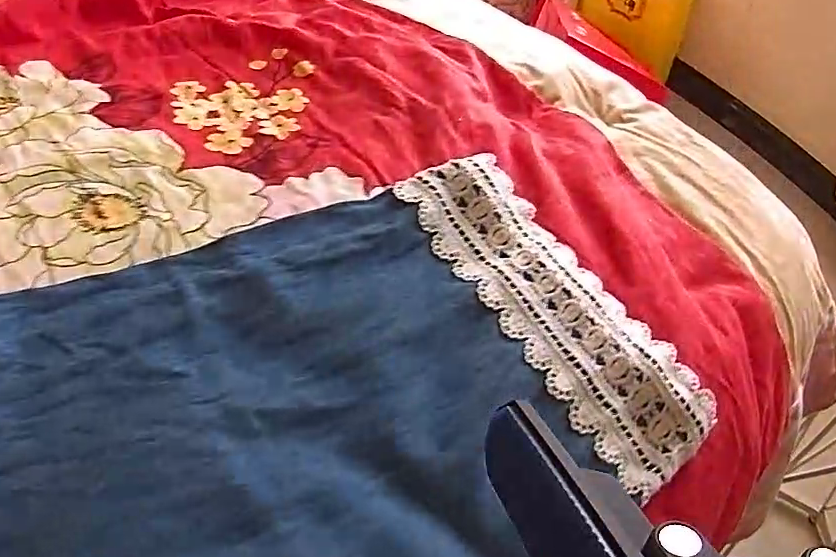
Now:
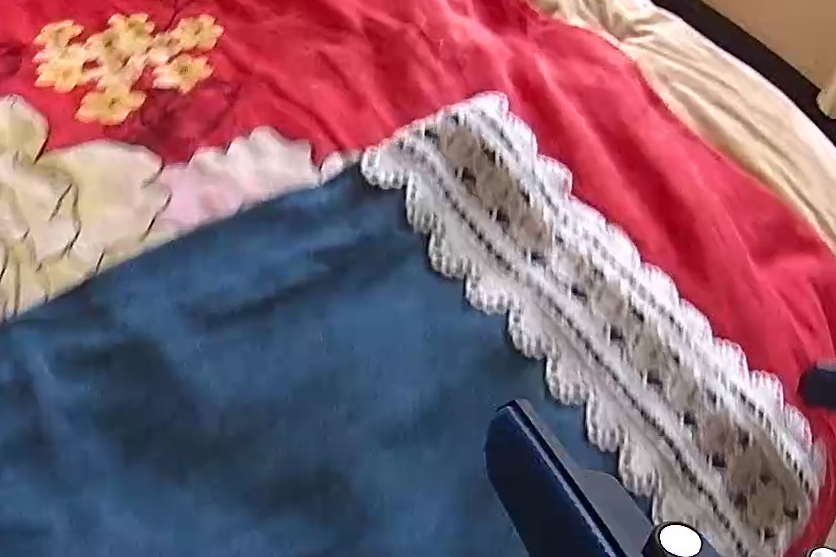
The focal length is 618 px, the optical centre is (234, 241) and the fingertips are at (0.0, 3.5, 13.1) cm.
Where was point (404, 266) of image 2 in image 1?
[416, 250]
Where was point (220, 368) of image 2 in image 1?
[299, 294]
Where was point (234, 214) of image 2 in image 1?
[312, 212]
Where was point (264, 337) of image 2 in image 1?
[327, 280]
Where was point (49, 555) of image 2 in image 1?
[185, 389]
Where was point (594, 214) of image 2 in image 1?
[548, 234]
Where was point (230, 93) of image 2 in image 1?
[312, 143]
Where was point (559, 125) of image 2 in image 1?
[537, 179]
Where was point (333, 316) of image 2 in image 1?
[370, 273]
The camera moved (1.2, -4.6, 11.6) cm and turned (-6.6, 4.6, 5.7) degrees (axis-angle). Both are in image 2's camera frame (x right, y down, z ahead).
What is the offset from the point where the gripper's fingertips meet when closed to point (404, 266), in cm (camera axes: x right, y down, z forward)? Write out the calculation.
In image 1: (416, 250)
Lens distortion: small
With the camera's turn undone = (416, 250) rotated by (6.6, -4.6, -5.7) degrees = (361, 164)
Disparity in y = 164 - 266 = -102 px
Pixels from centre = 164 - 241 = -77 px
Depth = (focal length * move down - pixels from centre * move ahead) / disparity = (618 * (-4.6) - (-77) * 11.6) / (-102) = (-2842.8 - (-893.2)) / (-102) = -1949.6 / (-102) = 19.1 cm
Right of the camera = (x - centre x) * depth / focal length = (404 - 234) * 19.1 / 618 = 5.3 cm
Down from the camera = (y - centre y) * depth / focal length = (266 - 241) * 19.1 / 618 = 0.8 cm
From the fingertips = (right, down, depth) - fingertips = (5.3, 0.8, 19.1) - (0.0, 3.5, 13.1) = (5.3, -2.7, 6.0) cm
If I closed now, would that point be between the fingertips? no
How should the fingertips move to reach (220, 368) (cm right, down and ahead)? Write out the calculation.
In image 1: (299, 294)
Lens distortion: small
With the camera's turn undone = (299, 294) rotated by (6.6, -4.6, -5.7) degrees = (250, 218)
Disparity in y = 218 - 368 = -150 px
Pixels from centre = 218 - 241 = -23 px
Depth = (focal length * move down - pixels from centre * move ahead) / disparity = (618 * (-4.6) - (-23) * 11.6) / (-150) = (-2842.8 - (-266.8)) / (-150) = -2576 / (-150) = 17.2 cm
Right of the camera = (x - centre x) * depth / focal length = (220 - 234) * 17.2 / 618 = -0.4 cm
Down from the camera = (y - centre y) * depth / focal length = (368 - 241) * 17.2 / 618 = 3.5 cm
From the fingertips = (right, down, depth) - fingertips = (-0.4, 3.5, 17.2) - (0.0, 3.5, 13.1) = (-0.4, 0.0, 4.1) cm
If I closed now, would that point be between the fingertips? no
